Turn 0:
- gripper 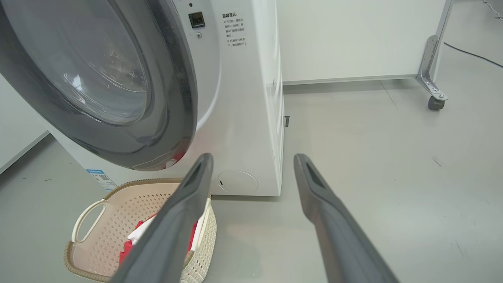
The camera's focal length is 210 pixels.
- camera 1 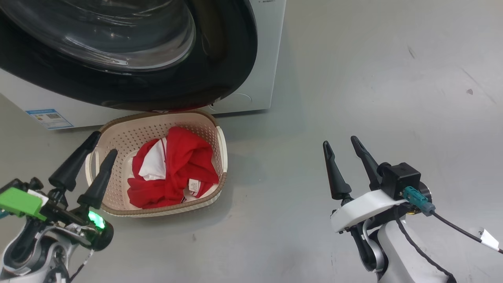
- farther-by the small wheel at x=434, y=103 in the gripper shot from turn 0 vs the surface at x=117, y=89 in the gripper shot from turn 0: 12.7 inches
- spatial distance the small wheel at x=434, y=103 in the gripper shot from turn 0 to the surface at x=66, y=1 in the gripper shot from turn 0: 42.5 inches
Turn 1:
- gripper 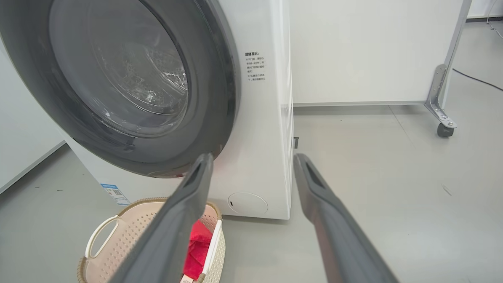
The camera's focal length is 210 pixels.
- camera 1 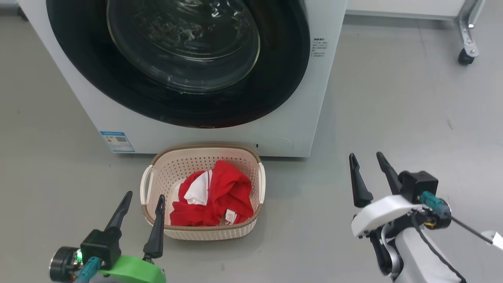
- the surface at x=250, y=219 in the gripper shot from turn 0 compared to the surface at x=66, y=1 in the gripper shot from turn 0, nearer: the surface at x=66, y=1 in the gripper shot from turn 0
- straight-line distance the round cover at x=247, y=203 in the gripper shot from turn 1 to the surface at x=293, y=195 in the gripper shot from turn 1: 7.0 inches
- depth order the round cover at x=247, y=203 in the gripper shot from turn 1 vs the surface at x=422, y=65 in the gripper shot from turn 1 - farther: the surface at x=422, y=65 in the gripper shot from turn 1
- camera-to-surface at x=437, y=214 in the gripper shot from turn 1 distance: 21.4 inches
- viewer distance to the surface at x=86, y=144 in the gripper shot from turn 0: 17.5 inches
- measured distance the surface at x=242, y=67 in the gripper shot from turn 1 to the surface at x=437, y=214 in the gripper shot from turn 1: 25.1 inches
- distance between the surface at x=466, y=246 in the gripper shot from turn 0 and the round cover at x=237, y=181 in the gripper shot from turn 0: 20.7 inches
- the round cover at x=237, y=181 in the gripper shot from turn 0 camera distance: 21.0 inches
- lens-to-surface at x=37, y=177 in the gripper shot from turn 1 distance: 38.2 inches
